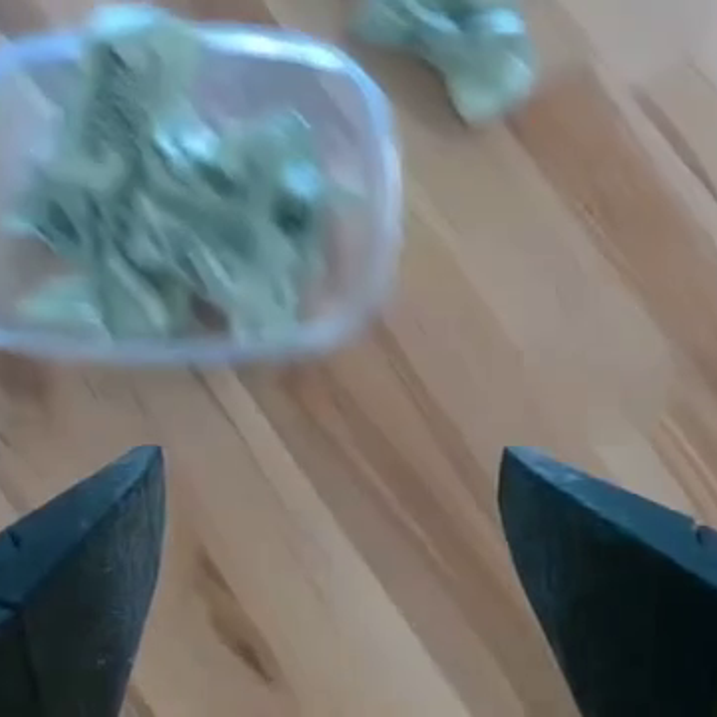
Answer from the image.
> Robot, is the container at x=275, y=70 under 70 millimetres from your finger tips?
no
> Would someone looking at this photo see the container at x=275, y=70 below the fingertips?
no
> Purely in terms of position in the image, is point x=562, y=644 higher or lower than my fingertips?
lower
